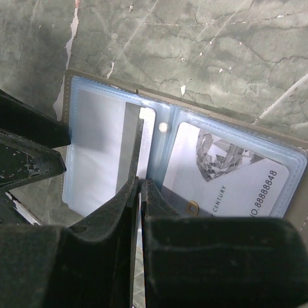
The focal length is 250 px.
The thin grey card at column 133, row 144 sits 23mm from the gripper's fingertips.
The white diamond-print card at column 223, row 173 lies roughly 48mm from the fingertips.
